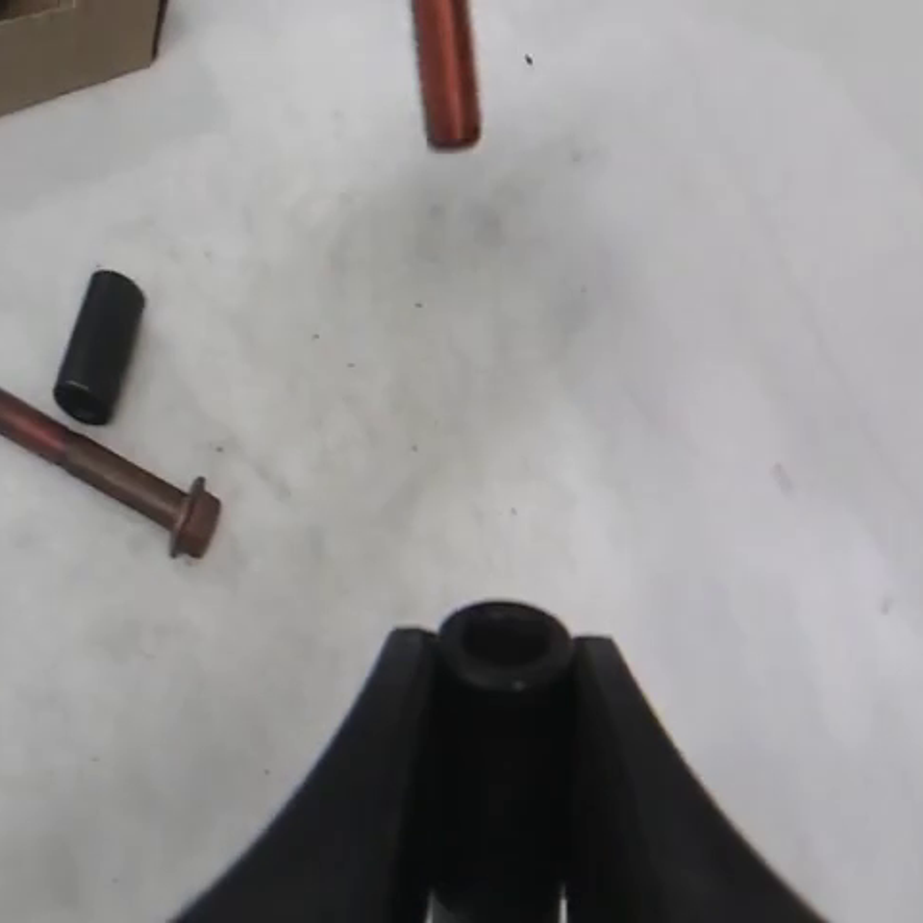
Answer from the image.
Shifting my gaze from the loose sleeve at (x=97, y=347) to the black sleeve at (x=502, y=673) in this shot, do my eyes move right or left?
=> right
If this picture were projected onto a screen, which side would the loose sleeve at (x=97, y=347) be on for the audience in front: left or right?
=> left
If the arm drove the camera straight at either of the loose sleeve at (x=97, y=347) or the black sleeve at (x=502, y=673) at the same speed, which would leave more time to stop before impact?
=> the loose sleeve
